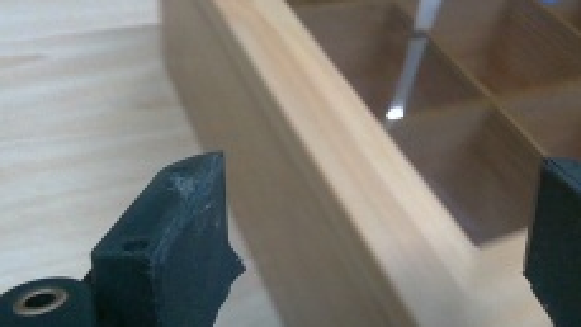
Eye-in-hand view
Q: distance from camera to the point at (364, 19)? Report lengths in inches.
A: Approx. 9.1 in
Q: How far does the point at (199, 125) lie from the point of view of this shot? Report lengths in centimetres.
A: Approx. 25.8 cm
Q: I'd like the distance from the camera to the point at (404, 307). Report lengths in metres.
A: Approx. 0.122 m
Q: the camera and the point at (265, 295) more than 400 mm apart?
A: No
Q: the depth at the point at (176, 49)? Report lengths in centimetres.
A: Approx. 26.9 cm
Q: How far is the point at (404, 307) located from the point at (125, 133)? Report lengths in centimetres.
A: Approx. 18.3 cm
